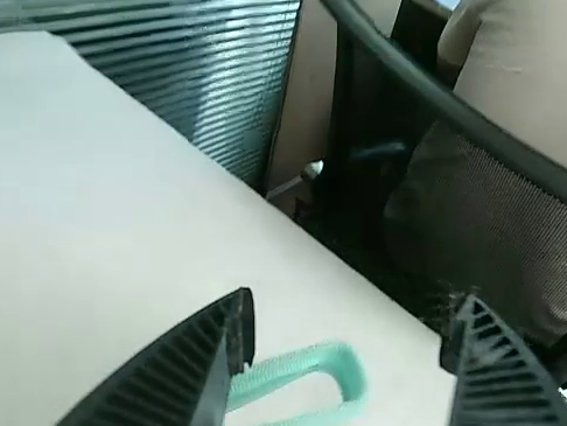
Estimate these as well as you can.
Input: I want to know how far the spot at pixel [141, 411] is from the camera. Report lengths in mm. Leave out the unit.
Output: 89
Input: I want to know how far the spot at pixel [359, 26] is from the camera. Report lengths in mm. Leave out the unit.
Output: 552
Input: I want to know how far the spot at pixel [264, 6] is from the camera. Report lengths in mm. Leave out the unit.
Output: 1036
